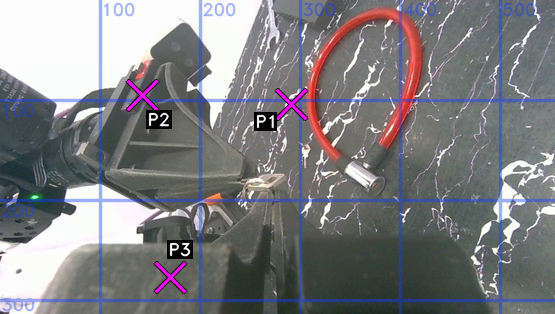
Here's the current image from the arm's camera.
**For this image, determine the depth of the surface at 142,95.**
19.6 centimeters.

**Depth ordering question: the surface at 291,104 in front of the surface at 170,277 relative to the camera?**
Nope.

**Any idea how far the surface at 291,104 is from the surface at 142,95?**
30.0 centimeters.

